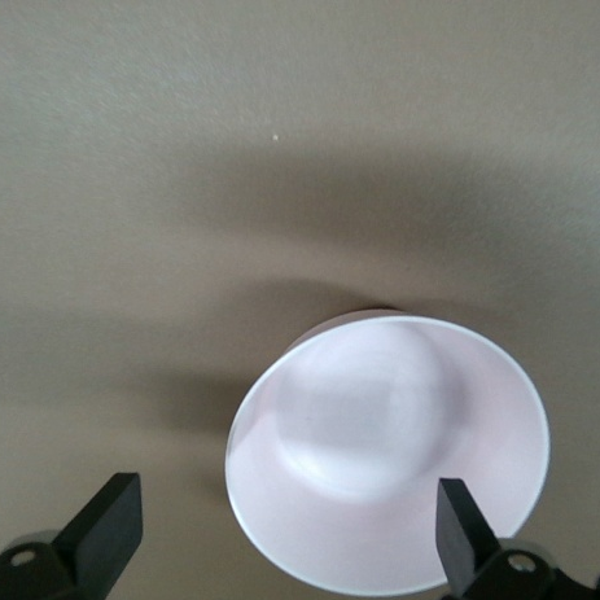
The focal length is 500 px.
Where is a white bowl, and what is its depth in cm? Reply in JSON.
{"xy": [385, 402], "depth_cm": 22.0}
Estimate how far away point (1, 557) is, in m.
0.105
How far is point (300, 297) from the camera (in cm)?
20.8
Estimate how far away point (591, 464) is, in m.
0.241
